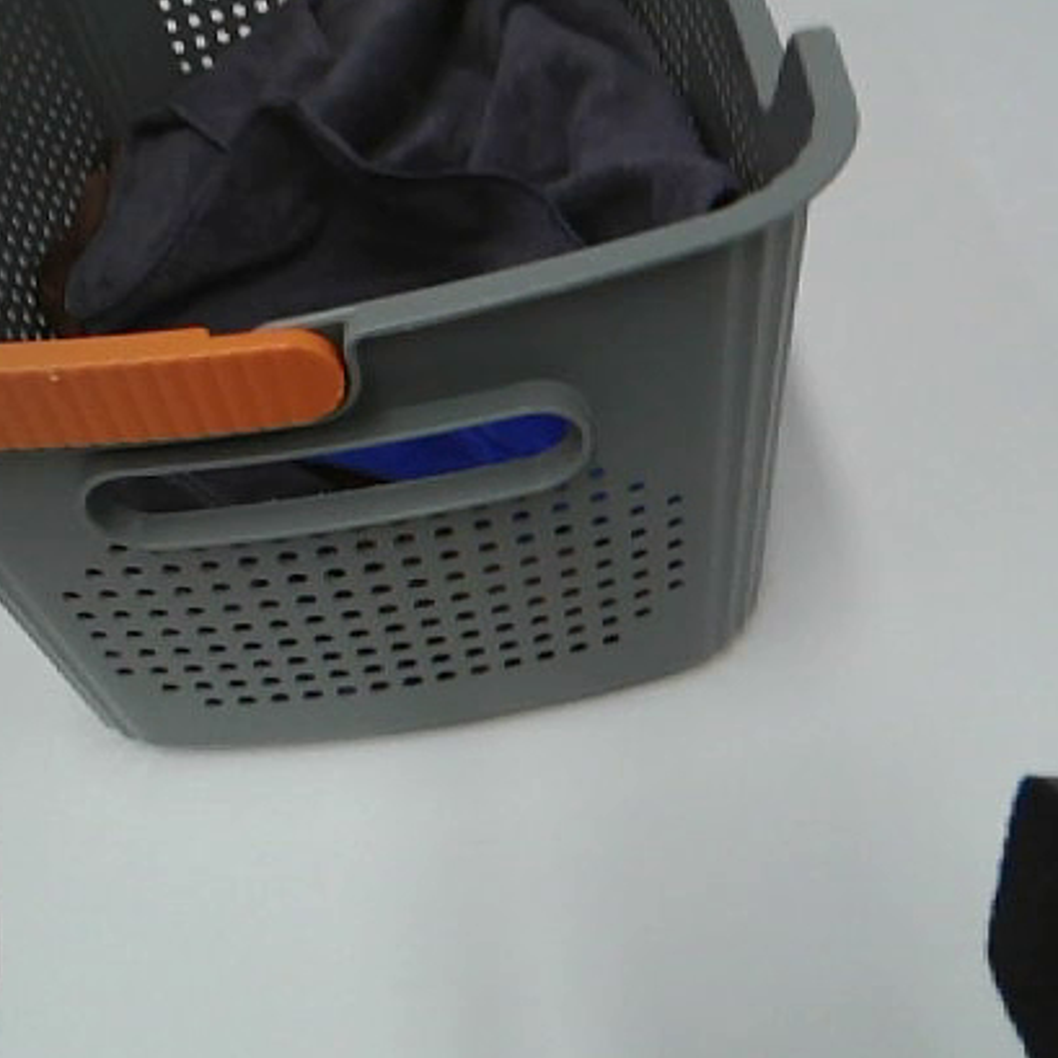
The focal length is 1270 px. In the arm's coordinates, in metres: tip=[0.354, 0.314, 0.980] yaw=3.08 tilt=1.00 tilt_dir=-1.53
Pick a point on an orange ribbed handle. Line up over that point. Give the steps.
Orange ribbed handle: at (63, 384)
Where the gripper would land: below the image
Offset right in the image ≈ -0.099 m
Offset up in the image ≈ 0.135 m
Image right, in the arm's axes = (cos(yaw), sin(yaw)) = (cos(3.08), sin(3.08)) = (-0.998, 0.062)
Image up, in the arm's axes = (-sin(yaw), cos(yaw)) = (-0.062, -0.998)
Move = offset right × image right + offset up × image up = -0.099 × (-0.998, 0.062) + 0.135 × (-0.062, -0.998) = (0.090, -0.141) m
Goal = tip + move = (0.354, 0.314) + (0.090, -0.141) = (0.444, 0.173) m
Distance to move = √(0.090² + (-0.141)²) = 0.167 m
Lined up before the move (within 0.02 m)? 0.167 ≥ 0.02, so no
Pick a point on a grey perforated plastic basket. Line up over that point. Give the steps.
Grey perforated plastic basket: at (451, 596)
Where the gripper would land: below the image
Offset right in the image ≈ -0.035 m
Offset up in the image ≈ 0.151 m
Image right, in the arm's axes = (cos(yaw), sin(yaw)) = (cos(3.08), sin(3.08)) = (-0.998, 0.062)
Image up, in the arm's axes = (-sin(yaw), cos(yaw)) = (-0.062, -0.998)
Move = offset right × image right + offset up × image up = -0.035 × (-0.998, 0.062) + 0.151 × (-0.062, -0.998) = (0.026, -0.153) m
Goal = tip + move = (0.354, 0.314) + (0.026, -0.153) = (0.380, 0.161) m
Distance to move = √(0.026² + (-0.153)²) = 0.155 m
Lined up before the move (within 0.02 m)? 0.155 ≥ 0.02, so no
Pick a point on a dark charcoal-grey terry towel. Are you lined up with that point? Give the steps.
Dark charcoal-grey terry towel: at (425, 128)
Where the gripper would land: below the image
Offset right in the image ≈ -0.051 m
Offset up in the image ≈ 0.379 m
Image right, in the arm's axes = (cos(yaw), sin(yaw)) = (cos(3.08), sin(3.08)) = (-0.998, 0.062)
Image up, in the arm's axes = (-sin(yaw), cos(yaw)) = (-0.062, -0.998)
Move = offset right × image right + offset up × image up = -0.051 × (-0.998, 0.062) + 0.379 × (-0.062, -0.998) = (0.027, -0.381) m
Goal = tip + move = (0.354, 0.314) + (0.027, -0.381) = (0.381, -0.067) m
Distance to move = √(0.027² + (-0.381)²) = 0.382 m
Lined up (within 0.02 m)? 0.382 ≥ 0.02, so no
